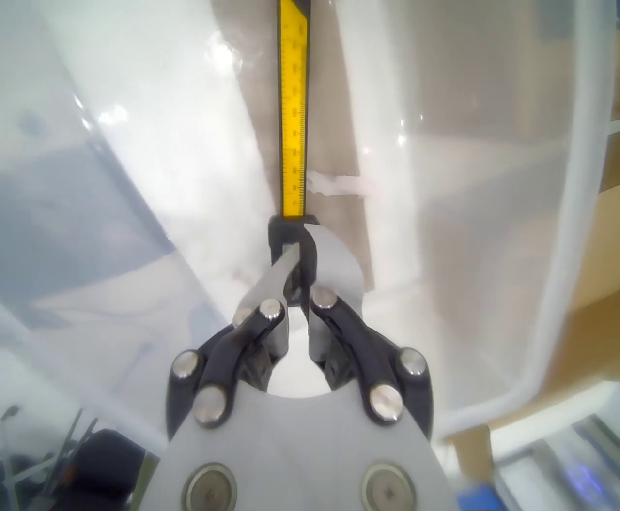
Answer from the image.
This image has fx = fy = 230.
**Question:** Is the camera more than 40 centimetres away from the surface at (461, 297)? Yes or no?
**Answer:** no

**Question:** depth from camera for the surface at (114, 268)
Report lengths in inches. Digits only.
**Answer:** 7

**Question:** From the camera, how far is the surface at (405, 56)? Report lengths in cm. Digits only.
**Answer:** 12

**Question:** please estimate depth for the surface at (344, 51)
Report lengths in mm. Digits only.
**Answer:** 118

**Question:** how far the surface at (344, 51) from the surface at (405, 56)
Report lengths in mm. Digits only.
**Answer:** 34

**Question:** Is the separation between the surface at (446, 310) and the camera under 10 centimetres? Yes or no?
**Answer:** no

